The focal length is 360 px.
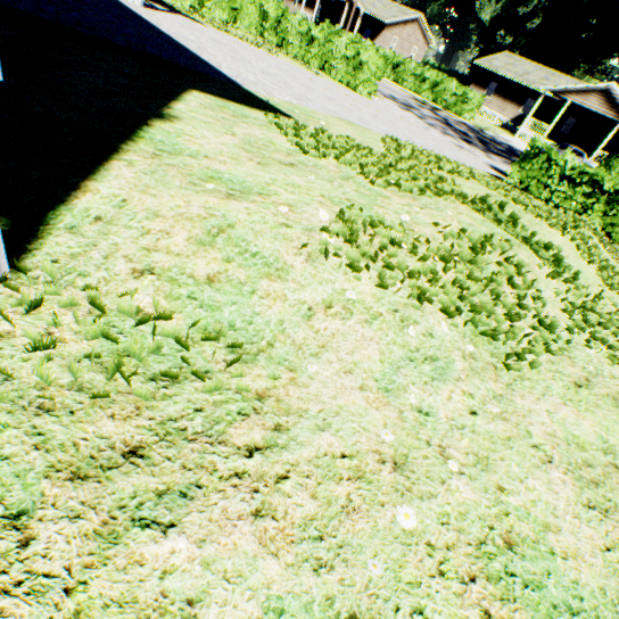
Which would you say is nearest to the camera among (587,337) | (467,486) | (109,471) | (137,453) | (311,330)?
(109,471)

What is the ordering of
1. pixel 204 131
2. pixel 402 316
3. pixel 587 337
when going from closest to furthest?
pixel 402 316, pixel 204 131, pixel 587 337

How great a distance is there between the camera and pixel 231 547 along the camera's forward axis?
4.10 feet

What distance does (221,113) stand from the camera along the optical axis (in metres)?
4.43

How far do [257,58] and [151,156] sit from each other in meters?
11.5

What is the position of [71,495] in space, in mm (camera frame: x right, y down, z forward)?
(-809, 631, 1185)

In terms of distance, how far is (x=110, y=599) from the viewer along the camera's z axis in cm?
101

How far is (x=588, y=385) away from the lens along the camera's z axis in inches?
135

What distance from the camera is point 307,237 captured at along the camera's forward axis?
2753 mm

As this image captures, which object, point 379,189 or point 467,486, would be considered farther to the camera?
point 379,189

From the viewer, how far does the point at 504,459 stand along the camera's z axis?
2.21 m

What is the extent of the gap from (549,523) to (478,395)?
34.4 inches

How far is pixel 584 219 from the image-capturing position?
26.2 feet

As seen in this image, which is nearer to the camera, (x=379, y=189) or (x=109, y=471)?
(x=109, y=471)

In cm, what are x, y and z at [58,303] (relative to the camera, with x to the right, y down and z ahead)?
(-127, -3, 182)

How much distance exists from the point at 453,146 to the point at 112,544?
73.9ft

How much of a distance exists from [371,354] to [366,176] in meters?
2.68

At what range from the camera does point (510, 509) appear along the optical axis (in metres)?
1.90

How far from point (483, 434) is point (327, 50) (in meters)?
25.8

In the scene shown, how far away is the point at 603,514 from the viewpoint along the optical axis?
214 cm

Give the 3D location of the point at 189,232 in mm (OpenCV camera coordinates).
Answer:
(-771, -487, 2352)

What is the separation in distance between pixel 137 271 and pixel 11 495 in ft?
4.28

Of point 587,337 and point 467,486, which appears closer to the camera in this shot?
point 467,486
